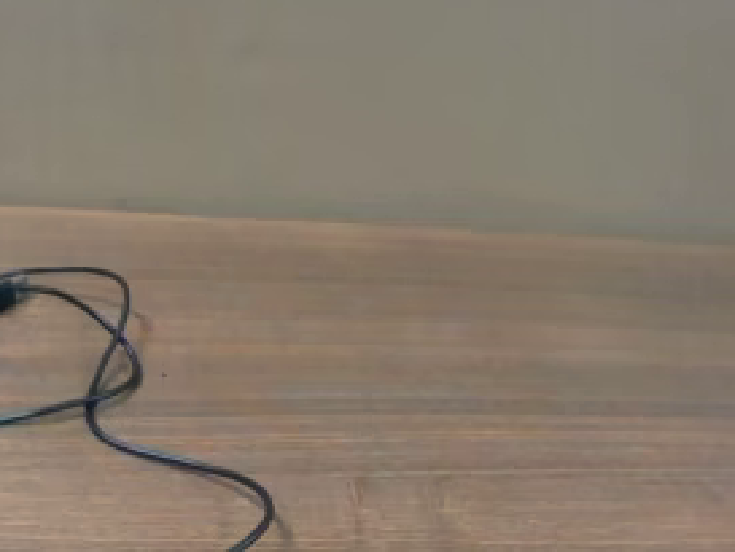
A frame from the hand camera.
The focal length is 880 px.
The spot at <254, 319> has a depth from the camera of 50 cm.
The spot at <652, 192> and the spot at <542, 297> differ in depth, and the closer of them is the spot at <542, 297>.
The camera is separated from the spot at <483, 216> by 66 cm.
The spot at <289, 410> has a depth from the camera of 42 cm.
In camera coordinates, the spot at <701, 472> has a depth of 42 cm.
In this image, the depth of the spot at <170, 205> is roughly 62 cm.
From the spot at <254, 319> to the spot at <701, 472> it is 24 cm.
